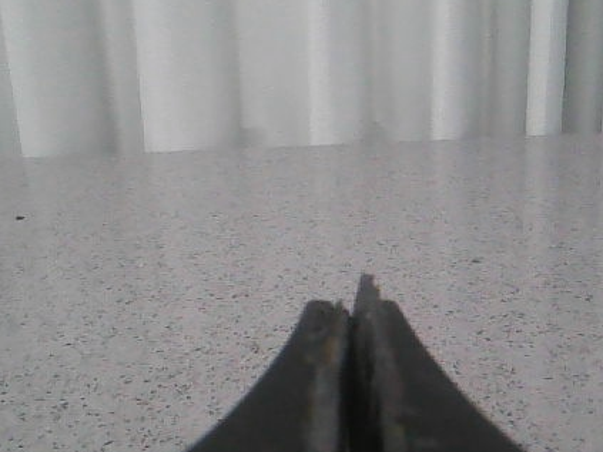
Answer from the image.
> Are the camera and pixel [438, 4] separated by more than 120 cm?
nope
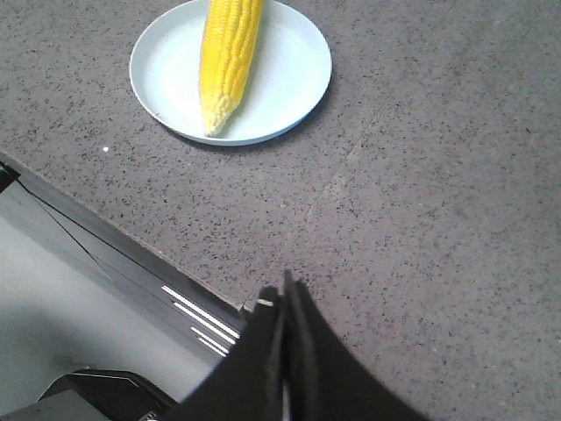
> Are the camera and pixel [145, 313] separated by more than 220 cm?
nope
